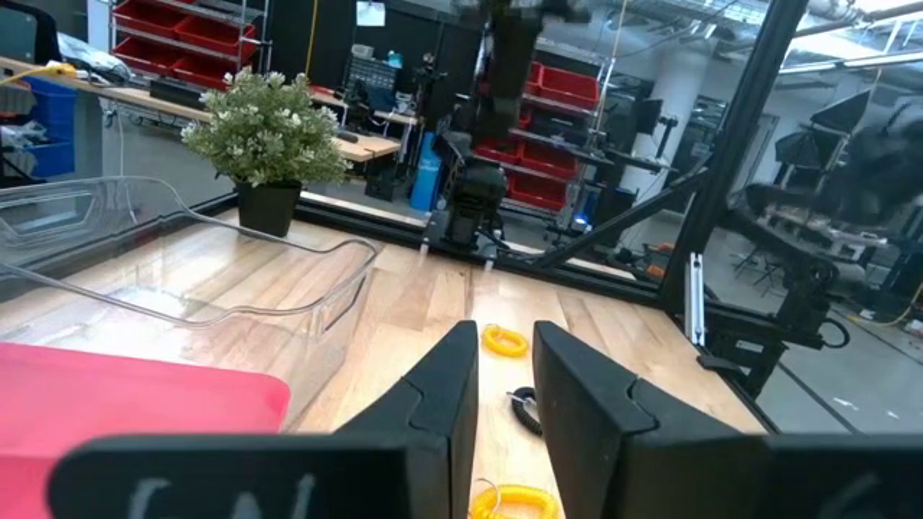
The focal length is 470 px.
Operator: To get the tool pointing straight at the orange coiled spring keychain near (517, 495), which way do I go and by how much, in centimetres?
Robot: Right 2.5 cm, down 20.9 cm
Operator: In the direction the fingers point, how far is the orange coiled spring keychain near (517, 495) ahead of the jaws, in centimetres?
Robot: Roughly 15.5 cm
